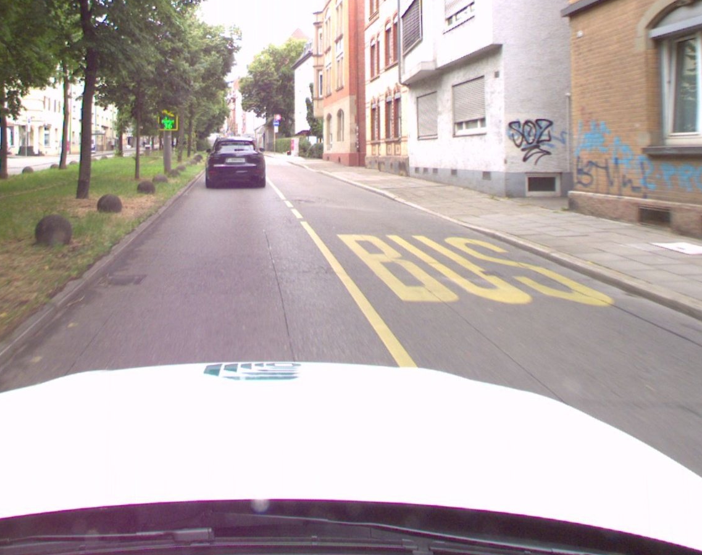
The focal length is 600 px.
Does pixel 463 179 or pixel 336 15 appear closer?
pixel 463 179

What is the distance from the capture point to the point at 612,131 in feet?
37.2

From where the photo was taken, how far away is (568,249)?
875 centimetres

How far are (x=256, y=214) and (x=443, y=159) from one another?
942 cm

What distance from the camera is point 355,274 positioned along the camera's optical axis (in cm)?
708

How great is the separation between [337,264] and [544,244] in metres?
3.32

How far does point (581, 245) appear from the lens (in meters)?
9.03

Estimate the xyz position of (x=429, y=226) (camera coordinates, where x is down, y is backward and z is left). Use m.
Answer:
(-0.93, -11.28, -1.34)

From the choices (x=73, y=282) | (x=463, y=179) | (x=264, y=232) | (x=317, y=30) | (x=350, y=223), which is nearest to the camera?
(x=73, y=282)

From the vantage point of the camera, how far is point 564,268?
8.21m

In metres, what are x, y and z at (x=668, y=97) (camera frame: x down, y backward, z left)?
(-2.87, -10.16, -4.96)

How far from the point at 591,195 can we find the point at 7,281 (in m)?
10.3

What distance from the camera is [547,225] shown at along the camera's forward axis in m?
10.9

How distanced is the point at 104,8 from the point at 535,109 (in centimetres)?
1097

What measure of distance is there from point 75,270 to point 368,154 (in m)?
26.1

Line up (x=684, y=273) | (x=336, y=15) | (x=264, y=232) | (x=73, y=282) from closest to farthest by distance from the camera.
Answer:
(x=73, y=282)
(x=684, y=273)
(x=264, y=232)
(x=336, y=15)

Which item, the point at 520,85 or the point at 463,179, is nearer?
the point at 520,85

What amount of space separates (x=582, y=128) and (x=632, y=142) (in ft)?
5.06

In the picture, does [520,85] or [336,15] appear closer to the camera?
[520,85]

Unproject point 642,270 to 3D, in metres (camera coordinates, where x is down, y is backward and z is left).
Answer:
(-0.16, -7.53, -3.16)

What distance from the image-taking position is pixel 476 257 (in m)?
8.57

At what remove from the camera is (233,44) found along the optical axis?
3225 cm

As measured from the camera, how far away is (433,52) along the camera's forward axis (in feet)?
62.6
